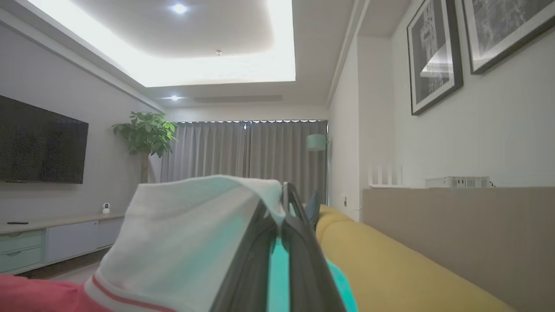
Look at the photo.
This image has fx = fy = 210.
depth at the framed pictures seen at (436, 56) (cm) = 108.6
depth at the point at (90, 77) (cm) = 253.5
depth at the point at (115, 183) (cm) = 292.6
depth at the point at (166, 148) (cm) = 314.6
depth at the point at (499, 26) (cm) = 70.3
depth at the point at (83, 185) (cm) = 246.9
